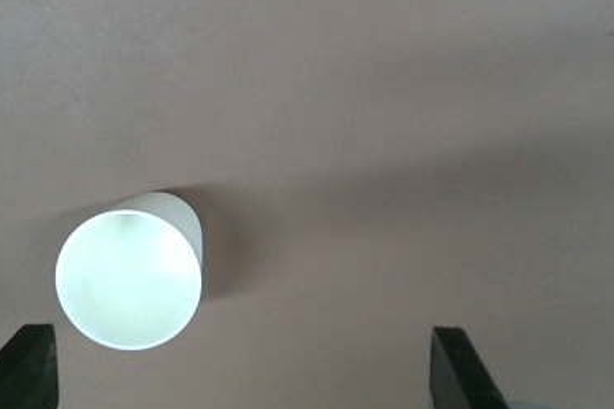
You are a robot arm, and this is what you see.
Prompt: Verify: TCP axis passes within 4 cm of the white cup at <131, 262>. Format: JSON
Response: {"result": false}

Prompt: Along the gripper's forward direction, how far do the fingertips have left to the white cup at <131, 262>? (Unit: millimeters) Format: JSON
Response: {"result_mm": 244}

